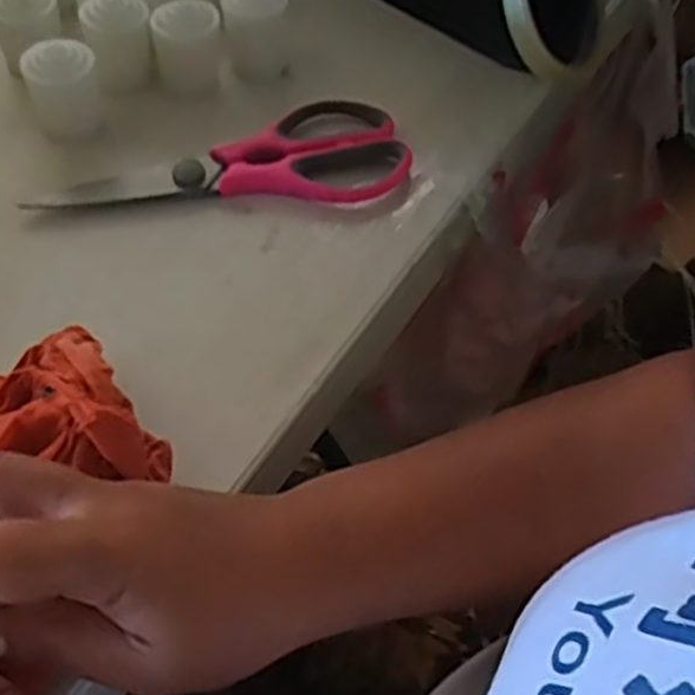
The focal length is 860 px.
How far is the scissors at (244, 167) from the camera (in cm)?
47.9
